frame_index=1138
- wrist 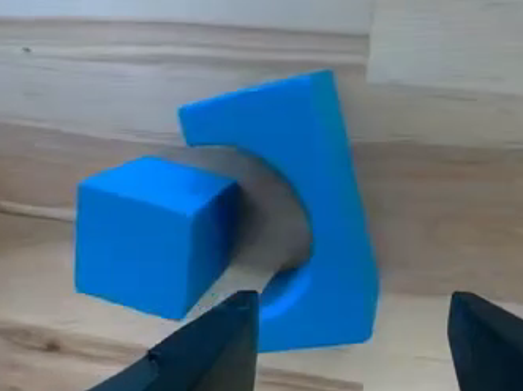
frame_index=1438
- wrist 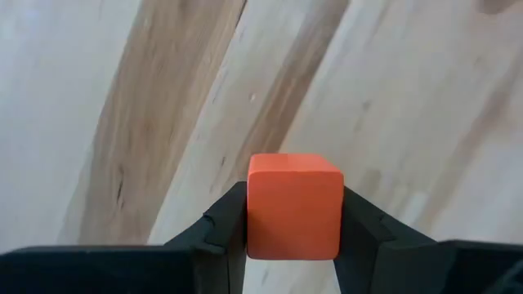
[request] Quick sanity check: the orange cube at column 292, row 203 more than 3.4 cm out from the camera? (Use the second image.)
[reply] Yes
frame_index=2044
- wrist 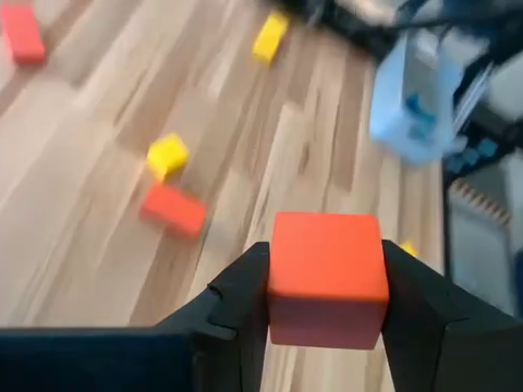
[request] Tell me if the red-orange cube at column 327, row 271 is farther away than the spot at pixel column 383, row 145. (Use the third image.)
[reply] No
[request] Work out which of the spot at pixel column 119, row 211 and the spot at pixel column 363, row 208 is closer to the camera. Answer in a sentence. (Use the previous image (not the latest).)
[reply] The spot at pixel column 363, row 208 is closer to the camera.
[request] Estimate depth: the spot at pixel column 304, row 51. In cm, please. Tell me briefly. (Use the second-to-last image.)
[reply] About 13.0 cm from the camera.
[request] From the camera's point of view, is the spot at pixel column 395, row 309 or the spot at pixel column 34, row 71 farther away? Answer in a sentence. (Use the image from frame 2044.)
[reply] It would be the spot at pixel column 34, row 71.
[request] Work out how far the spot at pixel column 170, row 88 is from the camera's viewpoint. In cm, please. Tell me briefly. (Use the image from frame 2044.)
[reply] 44.6 cm or so.
